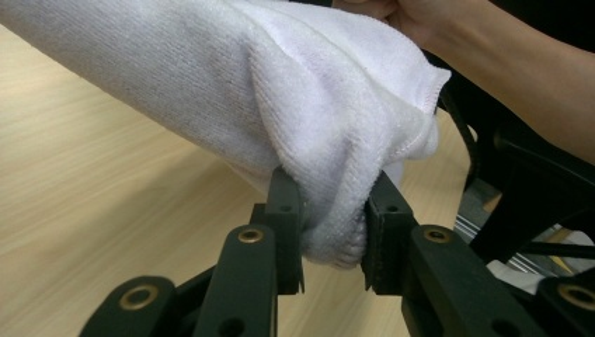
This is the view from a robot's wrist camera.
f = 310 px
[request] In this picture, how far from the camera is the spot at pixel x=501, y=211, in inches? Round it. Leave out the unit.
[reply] 21
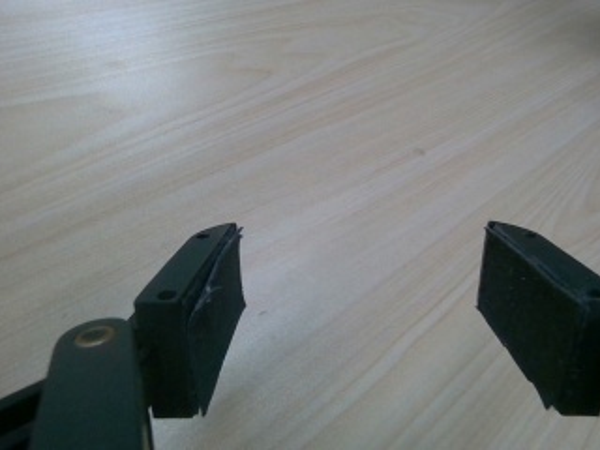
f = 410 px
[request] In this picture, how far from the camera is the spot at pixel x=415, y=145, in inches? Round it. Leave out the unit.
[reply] 9
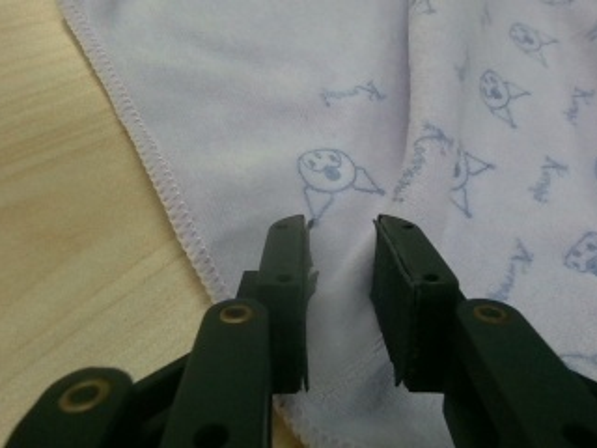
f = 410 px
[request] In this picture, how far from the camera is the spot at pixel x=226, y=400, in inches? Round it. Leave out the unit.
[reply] 2
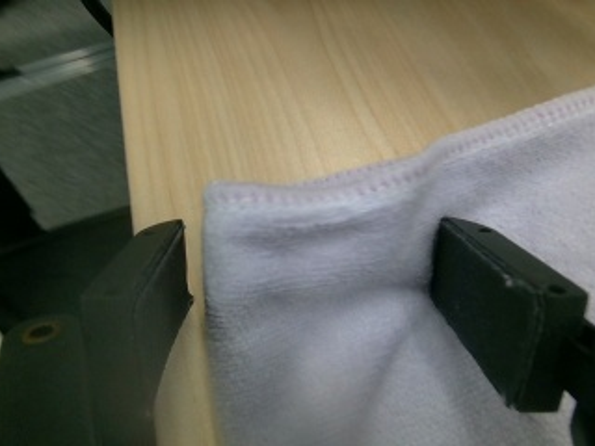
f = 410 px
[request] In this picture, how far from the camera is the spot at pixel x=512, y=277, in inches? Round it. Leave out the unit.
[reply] 3
